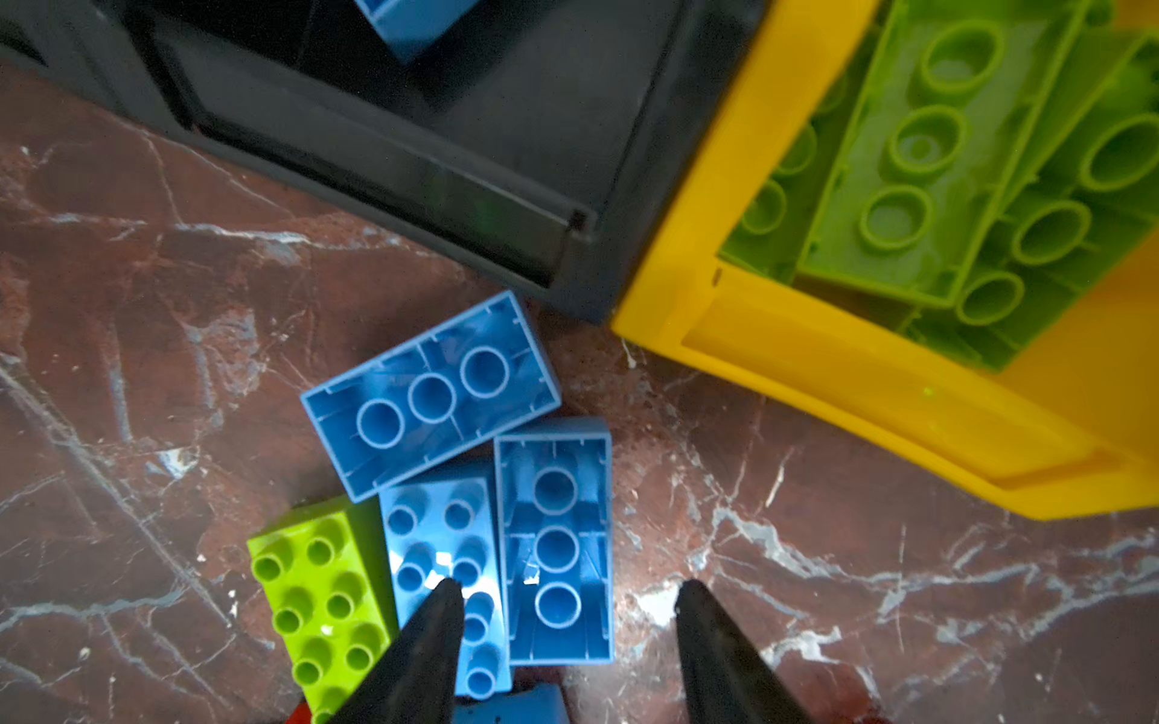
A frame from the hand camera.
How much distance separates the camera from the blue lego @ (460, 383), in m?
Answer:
0.114 m
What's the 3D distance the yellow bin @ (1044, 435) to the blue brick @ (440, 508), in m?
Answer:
0.144 m
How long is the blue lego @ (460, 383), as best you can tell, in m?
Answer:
0.065 m
